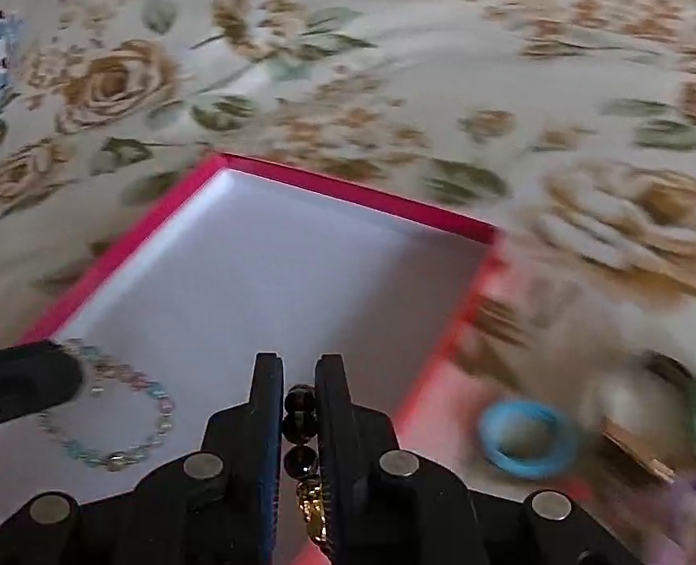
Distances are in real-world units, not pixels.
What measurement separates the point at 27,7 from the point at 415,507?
0.742 m

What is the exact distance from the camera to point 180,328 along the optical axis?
0.285 metres

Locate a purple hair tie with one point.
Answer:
[689,525]

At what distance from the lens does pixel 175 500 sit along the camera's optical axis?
2.82 inches

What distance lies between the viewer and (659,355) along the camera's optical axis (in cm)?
20.6

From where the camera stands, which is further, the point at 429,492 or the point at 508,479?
the point at 508,479

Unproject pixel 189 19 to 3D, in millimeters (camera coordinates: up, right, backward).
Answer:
(277, -163, -454)

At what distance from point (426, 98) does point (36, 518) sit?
38.1 cm

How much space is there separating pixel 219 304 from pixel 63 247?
0.572 ft

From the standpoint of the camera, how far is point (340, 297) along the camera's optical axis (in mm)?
282

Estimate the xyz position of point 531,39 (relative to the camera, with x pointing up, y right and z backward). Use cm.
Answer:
(20.8, 16.8, -38.2)

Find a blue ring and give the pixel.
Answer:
[526, 437]

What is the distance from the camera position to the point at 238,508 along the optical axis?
3.00 inches

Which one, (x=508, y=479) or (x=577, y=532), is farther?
(x=508, y=479)

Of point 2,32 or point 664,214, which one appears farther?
point 2,32

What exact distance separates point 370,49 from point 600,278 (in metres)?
0.304

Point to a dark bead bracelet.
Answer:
[300, 417]

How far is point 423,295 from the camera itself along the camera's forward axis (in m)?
0.269

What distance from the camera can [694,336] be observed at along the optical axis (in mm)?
208

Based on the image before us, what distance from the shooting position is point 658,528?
159 mm
